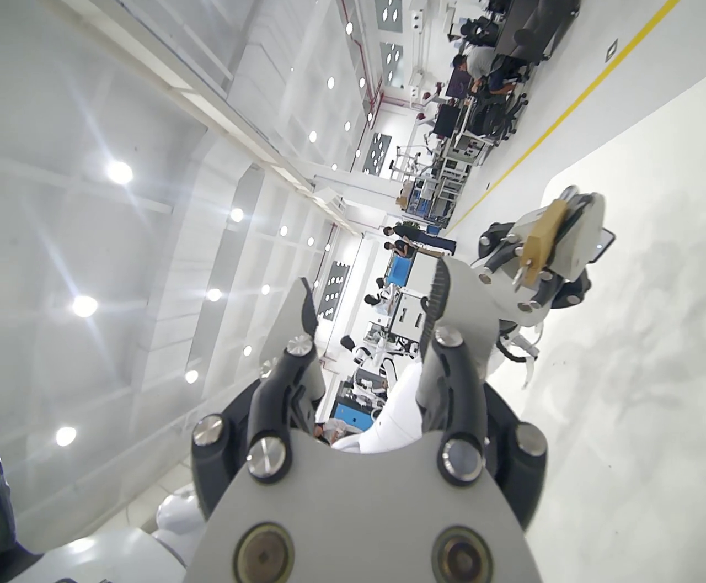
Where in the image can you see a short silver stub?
(519, 278)

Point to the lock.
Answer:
[544, 237]

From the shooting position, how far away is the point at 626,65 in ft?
4.771

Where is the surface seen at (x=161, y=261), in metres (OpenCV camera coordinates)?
(-2.912, -0.301, 3.754)

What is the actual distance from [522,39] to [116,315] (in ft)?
20.285

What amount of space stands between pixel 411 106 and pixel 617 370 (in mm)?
7873

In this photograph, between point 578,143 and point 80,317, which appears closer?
point 578,143

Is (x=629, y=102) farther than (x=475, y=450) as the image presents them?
Yes

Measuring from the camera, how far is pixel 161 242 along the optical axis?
3745 mm

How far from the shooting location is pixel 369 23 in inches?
221.28

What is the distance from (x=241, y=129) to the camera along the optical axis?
3.584 metres

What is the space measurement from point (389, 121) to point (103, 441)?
28.192 feet

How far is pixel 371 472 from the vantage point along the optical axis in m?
0.057

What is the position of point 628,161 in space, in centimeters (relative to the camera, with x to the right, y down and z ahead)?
(36.4, -16.3, 33.3)

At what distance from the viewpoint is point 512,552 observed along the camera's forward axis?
0.047 meters

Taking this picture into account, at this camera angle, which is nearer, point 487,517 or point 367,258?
point 487,517

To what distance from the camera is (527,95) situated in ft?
11.805

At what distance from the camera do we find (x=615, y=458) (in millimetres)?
238

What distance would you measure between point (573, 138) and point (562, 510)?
8.598 feet
